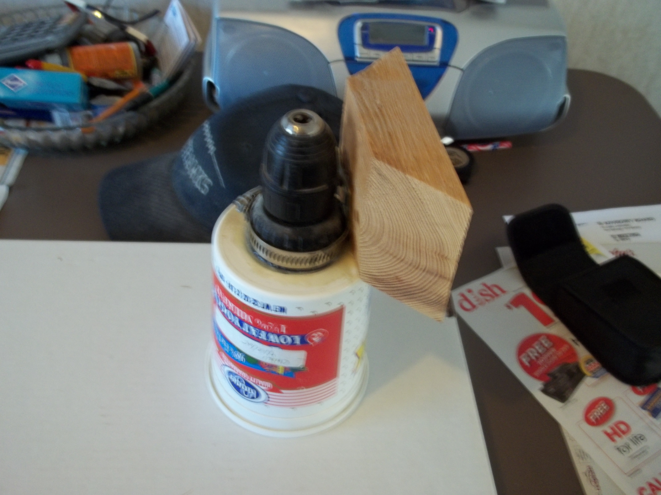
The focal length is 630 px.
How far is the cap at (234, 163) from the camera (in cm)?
54.5
